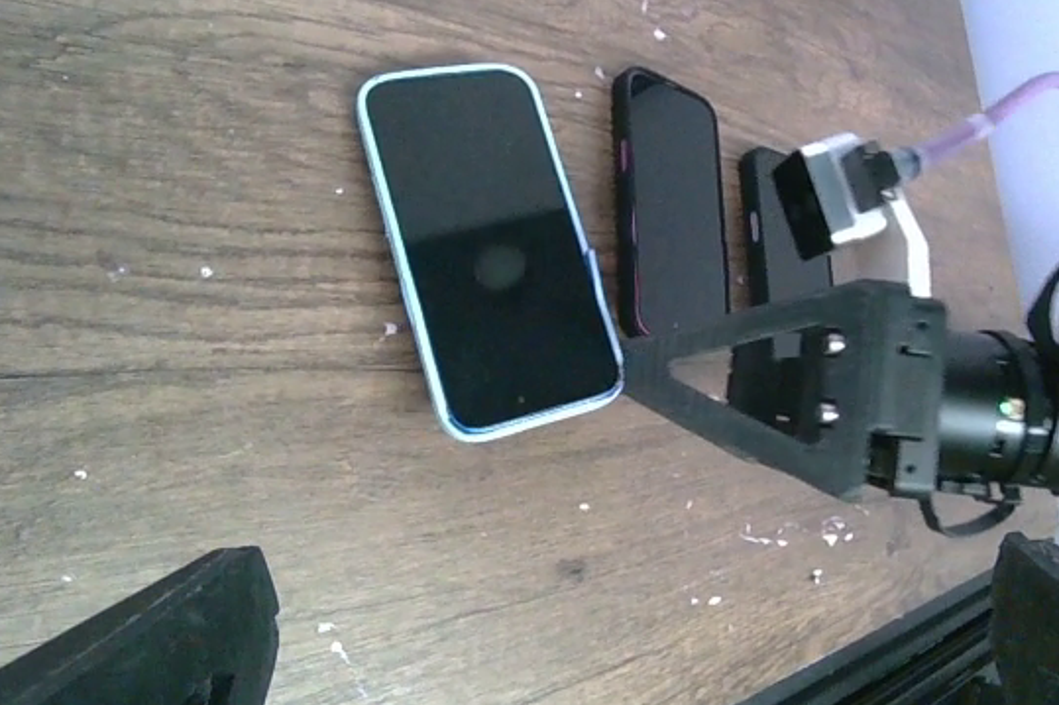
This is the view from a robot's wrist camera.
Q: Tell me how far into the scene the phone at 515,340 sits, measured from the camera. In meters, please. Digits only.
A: 0.32
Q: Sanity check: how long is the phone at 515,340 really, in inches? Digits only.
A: 6
